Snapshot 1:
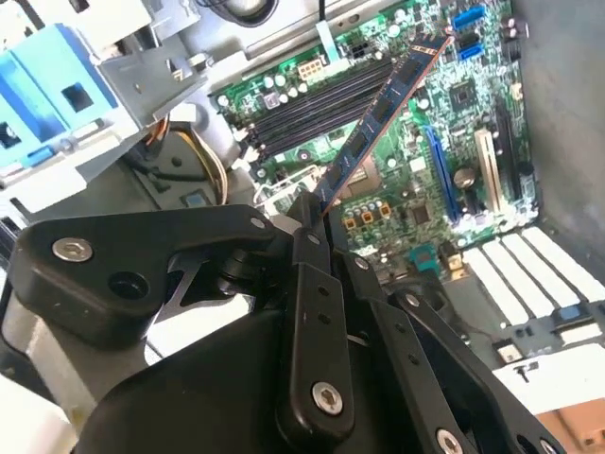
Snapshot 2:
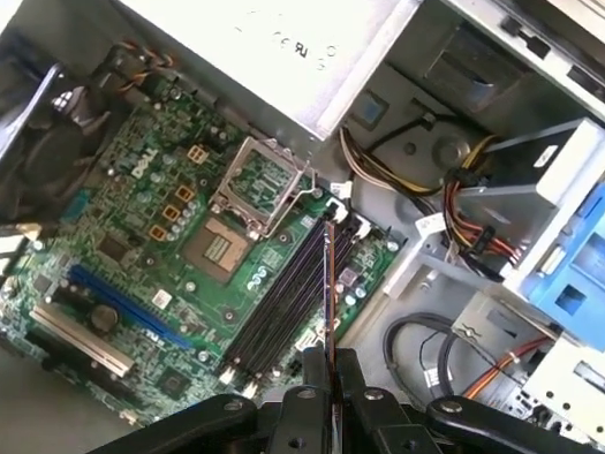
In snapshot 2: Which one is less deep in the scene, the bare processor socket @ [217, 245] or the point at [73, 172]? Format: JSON {"answer": "point at [73, 172]"}
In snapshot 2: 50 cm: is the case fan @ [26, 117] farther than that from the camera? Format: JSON {"answer": false}
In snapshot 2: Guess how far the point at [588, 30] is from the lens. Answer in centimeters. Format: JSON {"answer_cm": 19.3}
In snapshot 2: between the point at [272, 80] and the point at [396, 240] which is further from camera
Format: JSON {"answer": "point at [396, 240]"}
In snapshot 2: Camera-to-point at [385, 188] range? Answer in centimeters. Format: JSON {"answer_cm": 36.2}
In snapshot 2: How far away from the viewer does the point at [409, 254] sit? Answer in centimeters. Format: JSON {"answer_cm": 36.3}
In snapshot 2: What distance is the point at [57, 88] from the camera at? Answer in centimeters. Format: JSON {"answer_cm": 21.7}
